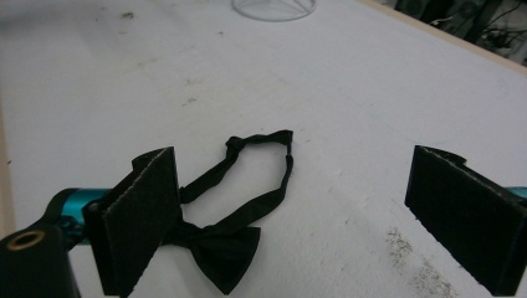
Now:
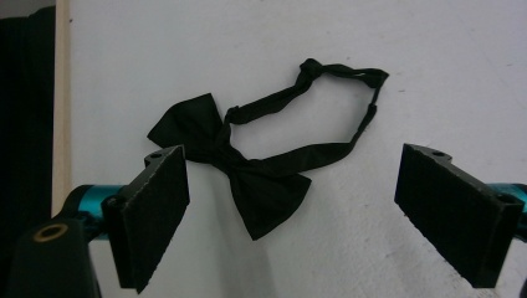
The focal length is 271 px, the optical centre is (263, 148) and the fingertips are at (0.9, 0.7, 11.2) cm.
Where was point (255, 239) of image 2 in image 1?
[226, 293]
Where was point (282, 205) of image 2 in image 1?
[241, 255]
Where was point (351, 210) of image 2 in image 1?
[301, 242]
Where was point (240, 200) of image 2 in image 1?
[205, 265]
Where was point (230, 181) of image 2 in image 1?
[192, 252]
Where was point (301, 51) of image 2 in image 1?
[224, 133]
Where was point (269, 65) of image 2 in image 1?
[200, 150]
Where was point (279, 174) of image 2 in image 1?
[232, 230]
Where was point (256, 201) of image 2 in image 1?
[219, 259]
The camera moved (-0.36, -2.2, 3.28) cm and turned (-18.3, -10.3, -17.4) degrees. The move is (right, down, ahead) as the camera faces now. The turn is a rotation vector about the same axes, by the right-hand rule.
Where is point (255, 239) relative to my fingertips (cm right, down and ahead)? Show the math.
In image 1: (226, 293)
Lens distortion: small
Without the rotation = (226, 293) rotated by (18.3, 10.3, 17.4) degrees = (251, 186)
Parallax in y = 186 − 239 = -53 px
Pixels from centre = 186 − 148 = 38 px
Depth = (focal length × move down − pixels from centre × move ahead) ÷ parallax = (271 × (-2.2) − 38 × 3.28) ÷ (-53) = (-596.2 − 124.64) ÷ (-53) = -720.84 ÷ (-53) = 13.6 cm
Right of the camera = (x − centre x) × depth ÷ focal length = (255 − 263) × 13.6 ÷ 271 = -0.4 cm
Down from the camera = (y − centre y) × depth ÷ focal length = (239 − 148) × 13.6 ÷ 271 = 4.6 cm
Offset = (right, down, depth) − fingertips = (-0.4, 4.6, 13.6) − (0.9, 0.7, 11.2) = (-1.3, 3.9, 2.4) cm
Is that point where the fingertips would close? no
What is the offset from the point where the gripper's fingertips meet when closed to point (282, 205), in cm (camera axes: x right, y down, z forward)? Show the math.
In image 1: (241, 255)
Lens distortion: small
Without the rotation = (241, 255) rotated by (18.3, 10.3, 17.4) degrees = (273, 161)
Parallax in y = 161 − 205 = -44 px
Pixels from centre = 161 − 148 = 13 px
Depth = (focal length × move down − pixels from centre × move ahead) ÷ parallax = (271 × (-2.2) − 13 × 3.28) ÷ (-44) = (-596.2 − 42.64) ÷ (-44) = -638.84 ÷ (-44) = 14.5 cm
Right of the camera = (x − centre x) × depth ÷ focal length = (282 − 263) × 14.5 ÷ 271 = 1.0 cm
Down from the camera = (y − centre y) × depth ÷ focal length = (205 − 148) × 14.5 ÷ 271 = 3.0 cm
Offset = (right, down, depth) − fingertips = (1.0, 3.0, 14.5) − (0.9, 0.7, 11.2) = (0.1, 2.3, 3.3) cm
Is that point where the fingertips would close? no
